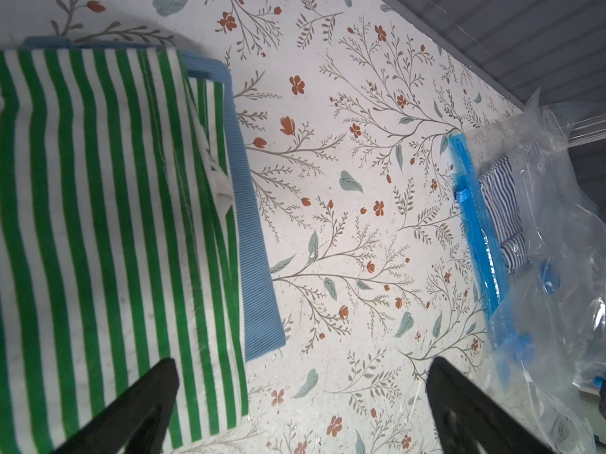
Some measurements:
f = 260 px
(1) how far is the green-and-white striped garment near (90,275) away from the gripper tips
Tell me briefly.
Solution: Roughly 10.1cm.
